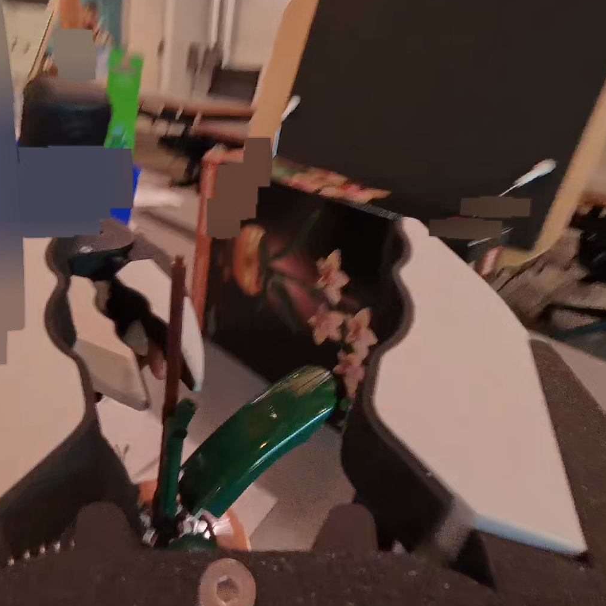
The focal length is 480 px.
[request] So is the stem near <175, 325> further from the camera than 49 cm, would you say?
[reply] No
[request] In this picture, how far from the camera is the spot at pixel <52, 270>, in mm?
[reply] ~95 mm
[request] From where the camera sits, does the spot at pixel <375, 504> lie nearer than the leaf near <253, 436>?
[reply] Yes
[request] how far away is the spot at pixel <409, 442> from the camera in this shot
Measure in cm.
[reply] ~7.4 cm
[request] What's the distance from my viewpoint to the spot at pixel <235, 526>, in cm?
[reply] ~23.7 cm
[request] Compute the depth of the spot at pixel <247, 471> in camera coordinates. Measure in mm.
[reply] ~213 mm
